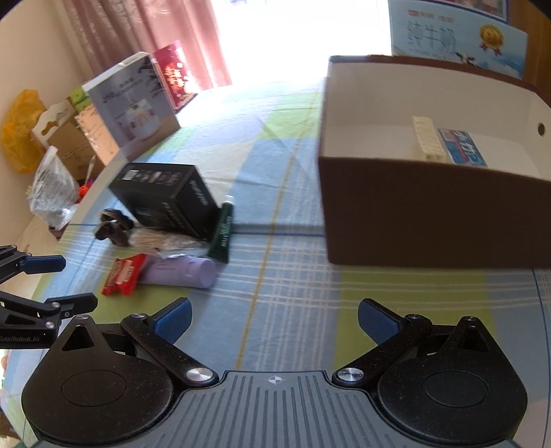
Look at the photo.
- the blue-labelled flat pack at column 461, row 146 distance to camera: 9.6 inches.
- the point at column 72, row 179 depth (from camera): 34.5 inches.
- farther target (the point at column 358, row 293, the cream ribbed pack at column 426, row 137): The cream ribbed pack at column 426, row 137.
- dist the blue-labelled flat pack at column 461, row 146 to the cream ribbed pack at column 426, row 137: 2.2 inches.
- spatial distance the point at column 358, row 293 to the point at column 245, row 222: 5.7 inches.
